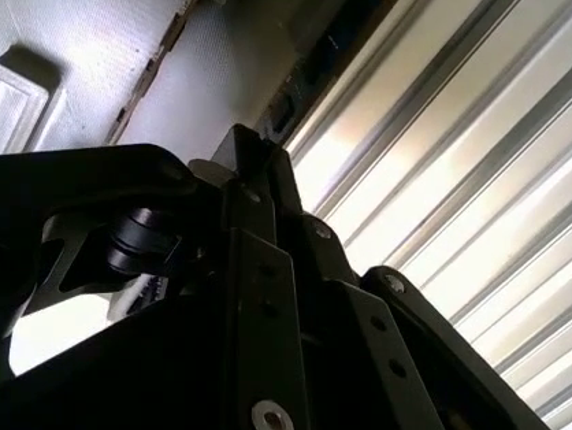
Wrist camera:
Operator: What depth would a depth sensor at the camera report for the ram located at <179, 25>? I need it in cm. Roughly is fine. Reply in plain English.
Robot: Roughly 14 centimeters from the viewpoint.
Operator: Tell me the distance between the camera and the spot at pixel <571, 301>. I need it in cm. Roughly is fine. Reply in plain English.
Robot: 24 centimeters or so.
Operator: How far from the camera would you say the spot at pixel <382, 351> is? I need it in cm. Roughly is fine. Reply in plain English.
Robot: It's about 8 centimeters away.
